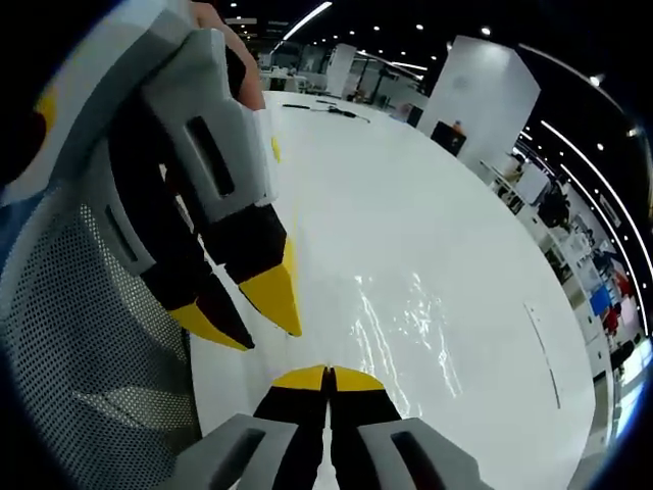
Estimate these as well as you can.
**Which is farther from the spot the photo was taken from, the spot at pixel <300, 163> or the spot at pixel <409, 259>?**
the spot at pixel <300, 163>

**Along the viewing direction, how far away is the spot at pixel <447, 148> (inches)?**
73.5 in

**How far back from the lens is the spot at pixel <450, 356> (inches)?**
8.2 in

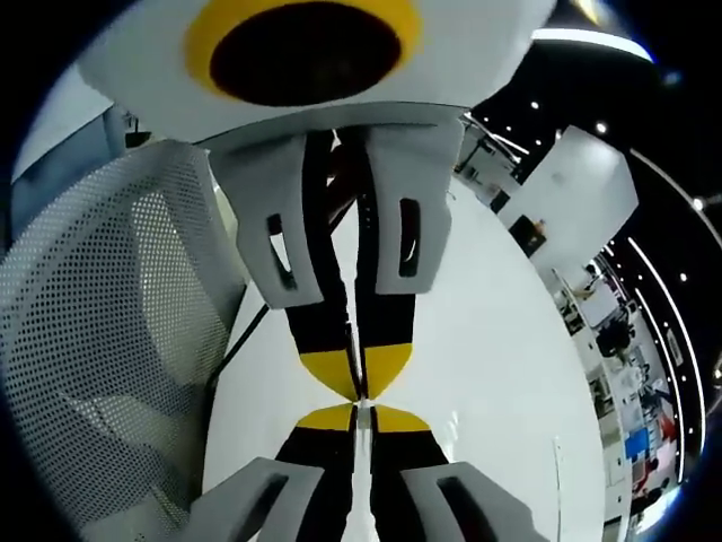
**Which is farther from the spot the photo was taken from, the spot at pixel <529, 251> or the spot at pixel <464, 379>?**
the spot at pixel <529, 251>

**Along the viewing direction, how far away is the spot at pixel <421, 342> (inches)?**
12.0 in

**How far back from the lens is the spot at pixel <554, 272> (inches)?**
72.5 in

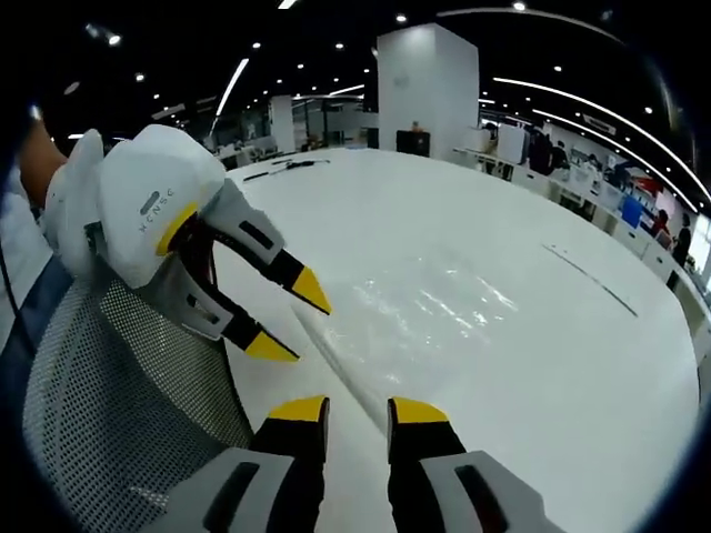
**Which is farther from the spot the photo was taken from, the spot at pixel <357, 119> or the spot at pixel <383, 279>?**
the spot at pixel <357, 119>

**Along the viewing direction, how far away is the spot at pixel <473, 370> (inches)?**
7.5 in

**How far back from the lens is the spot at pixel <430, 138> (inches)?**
82.7 in

